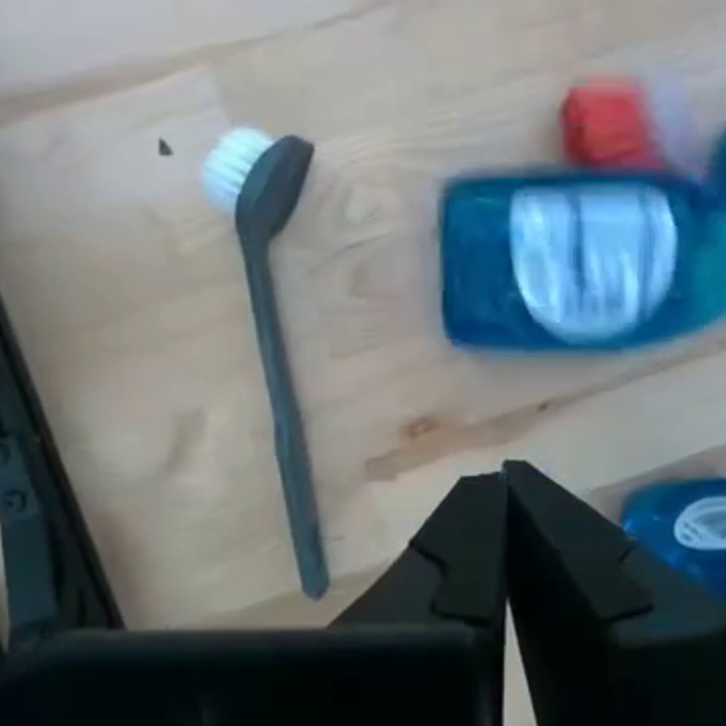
is the grey brush at (x=277, y=364) on the gripper's right side
Write 1 for yes and 0 for no. -> 0
gripper pushed 400 millimetres where it points... still short of the grey brush at (x=277, y=364)? Write 1 for yes and 0 for no. -> 0
